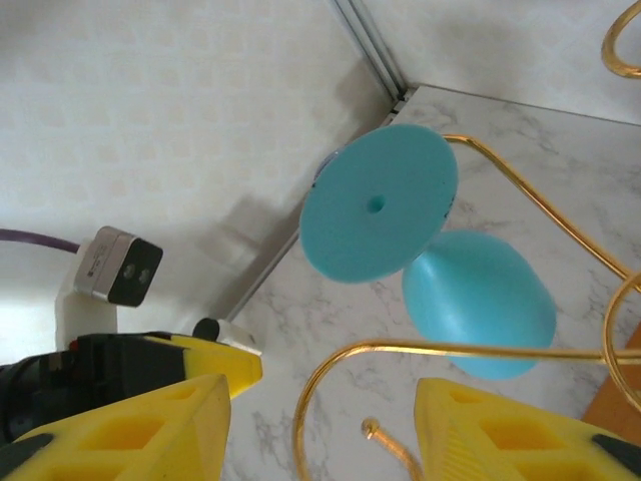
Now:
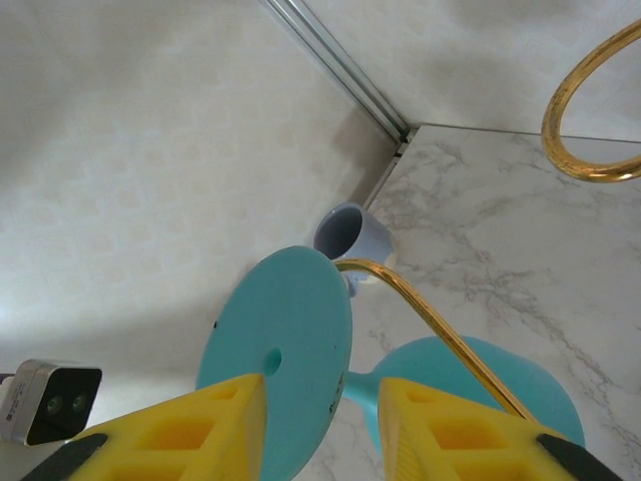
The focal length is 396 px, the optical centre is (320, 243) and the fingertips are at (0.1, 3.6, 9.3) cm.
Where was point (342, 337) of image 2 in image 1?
[450, 176]
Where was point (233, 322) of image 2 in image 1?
[331, 183]
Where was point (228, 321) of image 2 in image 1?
[326, 182]
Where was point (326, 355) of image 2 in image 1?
[434, 189]
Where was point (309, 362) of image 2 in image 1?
[418, 196]
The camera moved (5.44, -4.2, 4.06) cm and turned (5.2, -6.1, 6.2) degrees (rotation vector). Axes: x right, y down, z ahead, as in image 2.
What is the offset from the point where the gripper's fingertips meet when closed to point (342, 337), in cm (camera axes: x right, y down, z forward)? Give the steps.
Same point in image 1: (450, 176)
Lens distortion: small
Without the rotation = (450, 176) rotated by (-5.2, 6.1, -6.2) degrees = (490, 194)
Shift in x = 490 - 342 = 148 px
Pixels from centre = 490 - 320 = 170 px
Depth = (focal length × move right - pixels from centre × move ahead) / shift = (396 × 5.44 - 170 × 4.06) / 148 = (2154.24 - 690.2) / 148 = 1464.04 / 148 = 9.9 cm
Right of the camera = (x - centre x) × depth / focal length = (342 - 320) × 9.9 / 396 = 0.6 cm
Down from the camera = (y - centre y) × depth / focal length = (337 - 243) × 9.9 / 396 = 2.4 cm
Offset = (right, down, depth) - fingertips = (0.6, 2.4, 9.9) - (0.1, 3.6, 9.3) = (0.5, -1.2, 0.6) cm
If I closed now, would that point be between the fingertips? maybe
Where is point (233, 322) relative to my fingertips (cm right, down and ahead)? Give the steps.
Same point in image 1: (331, 183)
Lens distortion: small
Without the rotation = (331, 183) rotated by (-5.2, 6.1, -6.2) degrees = (368, 216)
Shift in x = 368 - 233 = 135 px
Pixels from centre = 368 - 320 = 48 px
Depth = (focal length × move right - pixels from centre × move ahead) / shift = (396 × 5.44 - 48 × 4.06) / 135 = (2154.24 - 194.88) / 135 = 1959.36 / 135 = 14.5 cm
Right of the camera = (x - centre x) × depth / focal length = (233 - 320) × 14.5 / 396 = -3.2 cm
Down from the camera = (y - centre y) × depth / focal length = (322 - 243) × 14.5 / 396 = 2.9 cm
Offset = (right, down, depth) - fingertips = (-3.2, 2.9, 14.5) - (0.1, 3.6, 9.3) = (-3.3, -0.7, 5.2) cm
If I closed now, would that point be between the fingertips? no
